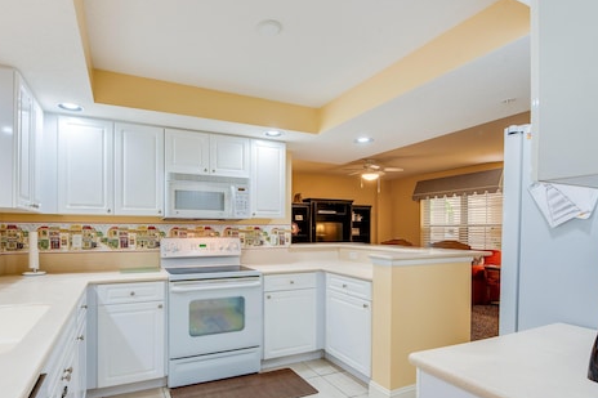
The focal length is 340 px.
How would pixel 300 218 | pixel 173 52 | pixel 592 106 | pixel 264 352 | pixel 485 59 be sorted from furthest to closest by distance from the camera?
pixel 300 218
pixel 264 352
pixel 173 52
pixel 485 59
pixel 592 106

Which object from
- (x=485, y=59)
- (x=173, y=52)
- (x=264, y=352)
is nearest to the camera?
(x=485, y=59)

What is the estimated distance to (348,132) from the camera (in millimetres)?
3206

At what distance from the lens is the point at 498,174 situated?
605cm

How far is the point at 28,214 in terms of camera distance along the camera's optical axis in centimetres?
264

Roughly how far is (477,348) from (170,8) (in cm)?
208

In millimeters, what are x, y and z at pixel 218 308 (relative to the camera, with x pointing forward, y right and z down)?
(2709, -669, 908)

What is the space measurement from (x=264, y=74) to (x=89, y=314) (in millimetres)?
2133

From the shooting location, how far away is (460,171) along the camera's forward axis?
693 centimetres

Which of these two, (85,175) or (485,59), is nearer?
(485,59)

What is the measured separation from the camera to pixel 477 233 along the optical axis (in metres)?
6.44

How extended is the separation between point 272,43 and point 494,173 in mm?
5278

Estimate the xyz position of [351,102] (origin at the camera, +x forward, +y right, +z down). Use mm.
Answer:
(2862, 409, -764)

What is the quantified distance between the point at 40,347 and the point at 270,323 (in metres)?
2.03

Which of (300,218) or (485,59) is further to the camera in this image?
(300,218)

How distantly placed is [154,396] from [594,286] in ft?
8.81

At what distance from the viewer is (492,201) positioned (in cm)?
621

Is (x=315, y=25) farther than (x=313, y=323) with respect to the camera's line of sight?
No

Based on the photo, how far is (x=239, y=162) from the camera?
326 centimetres

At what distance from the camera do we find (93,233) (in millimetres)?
2840

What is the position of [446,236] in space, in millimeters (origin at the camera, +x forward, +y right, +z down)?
(6921, 2903, 773)

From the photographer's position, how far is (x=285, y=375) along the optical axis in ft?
9.06

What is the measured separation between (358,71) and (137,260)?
95.6 inches
